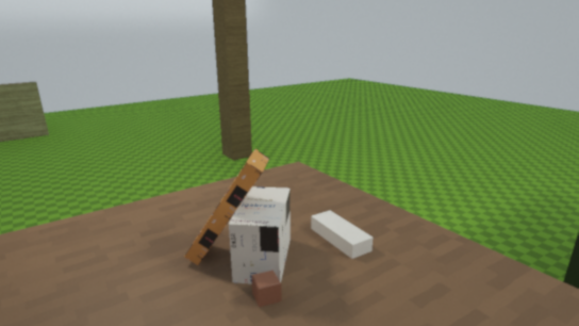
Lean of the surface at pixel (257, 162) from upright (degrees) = 58 deg
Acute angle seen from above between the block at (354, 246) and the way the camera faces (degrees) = 32 deg
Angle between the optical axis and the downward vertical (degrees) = 70 deg
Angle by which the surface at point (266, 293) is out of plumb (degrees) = 0 deg
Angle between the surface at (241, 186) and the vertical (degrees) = 0 deg
